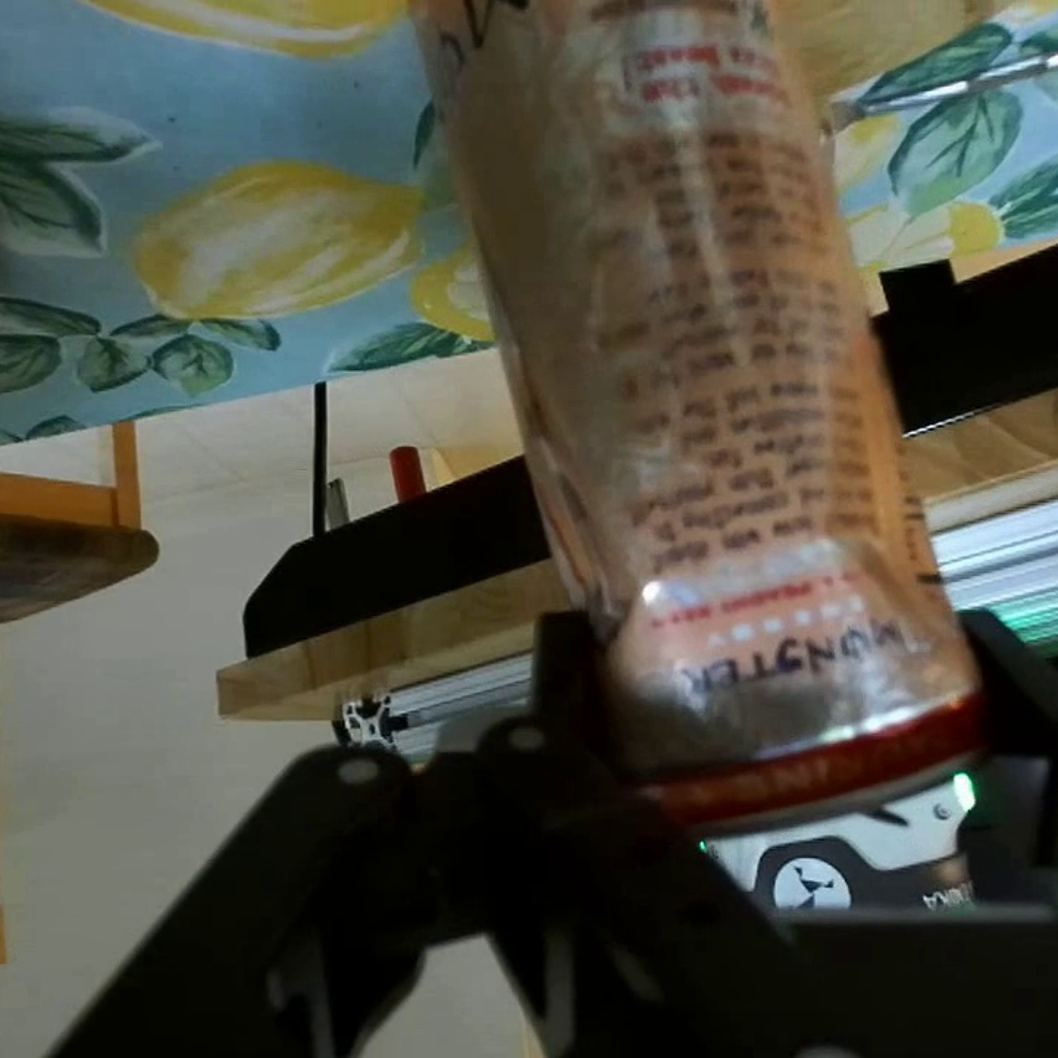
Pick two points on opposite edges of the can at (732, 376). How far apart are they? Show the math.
Physical size ≈ 5.1 cm
Edges: (523, 436), (873, 337)
Apparent size = √((873 − 523)² + (436 − 337)²) = 364 px
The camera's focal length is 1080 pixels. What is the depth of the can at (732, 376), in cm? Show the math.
Depth = focal length × physical size ÷ apparent size = 1080 × 5.1 ÷ 364 = 15.1 cm
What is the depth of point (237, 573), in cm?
264.8
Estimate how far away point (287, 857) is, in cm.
10.0
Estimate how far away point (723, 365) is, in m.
0.14
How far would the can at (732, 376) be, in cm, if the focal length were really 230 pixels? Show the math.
Depth = focal length × physical size ÷ apparent size = 230 × 5.1 ÷ 364 = 3.2 cm
